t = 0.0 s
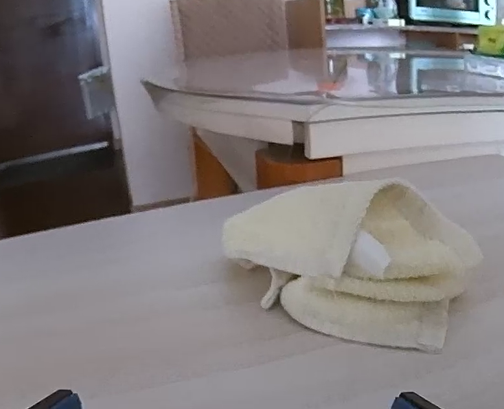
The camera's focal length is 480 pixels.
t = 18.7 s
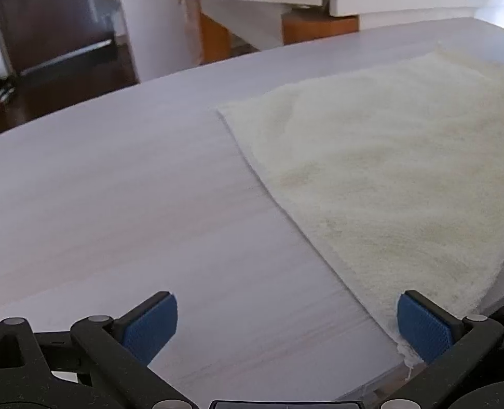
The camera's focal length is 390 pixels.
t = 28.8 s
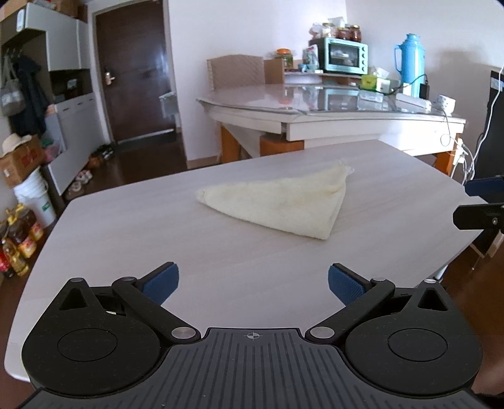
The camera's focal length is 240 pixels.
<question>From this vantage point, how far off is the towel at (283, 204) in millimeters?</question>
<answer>309 millimetres</answer>
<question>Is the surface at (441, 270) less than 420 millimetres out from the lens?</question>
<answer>yes</answer>
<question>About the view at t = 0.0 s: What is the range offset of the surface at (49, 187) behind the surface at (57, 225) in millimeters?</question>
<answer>591 millimetres</answer>
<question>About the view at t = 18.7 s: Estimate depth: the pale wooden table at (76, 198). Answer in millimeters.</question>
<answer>256 millimetres</answer>
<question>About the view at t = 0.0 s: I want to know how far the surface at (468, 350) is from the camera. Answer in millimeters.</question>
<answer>249 millimetres</answer>
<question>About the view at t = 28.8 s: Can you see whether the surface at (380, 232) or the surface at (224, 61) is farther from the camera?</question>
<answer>the surface at (224, 61)</answer>
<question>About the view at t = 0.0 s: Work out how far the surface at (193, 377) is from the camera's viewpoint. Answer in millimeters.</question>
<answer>250 millimetres</answer>
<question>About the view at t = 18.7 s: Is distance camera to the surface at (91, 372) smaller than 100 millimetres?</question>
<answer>yes</answer>
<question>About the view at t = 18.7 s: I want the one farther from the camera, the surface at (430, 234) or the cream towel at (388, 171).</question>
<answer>the cream towel at (388, 171)</answer>
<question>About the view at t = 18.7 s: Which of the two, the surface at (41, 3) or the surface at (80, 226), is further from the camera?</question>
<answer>the surface at (41, 3)</answer>
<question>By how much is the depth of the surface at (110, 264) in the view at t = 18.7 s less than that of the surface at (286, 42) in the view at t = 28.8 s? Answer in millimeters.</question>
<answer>1420 millimetres</answer>
